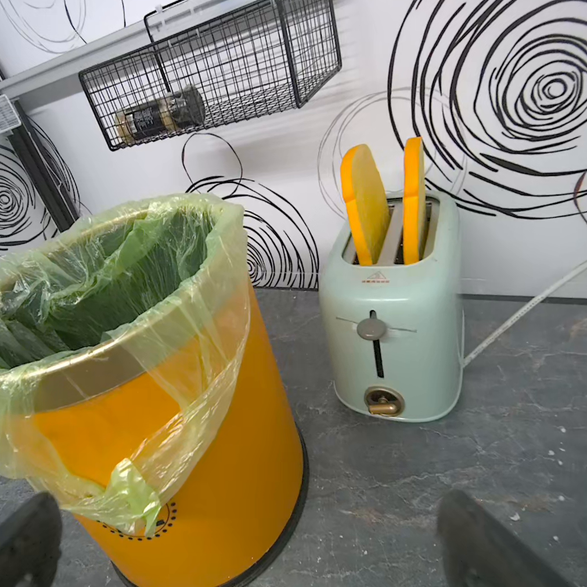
With the gripper as reference, the pale green appliance sits to the right.
The axial distance from the jaws to the pale green appliance is 0.240 metres.
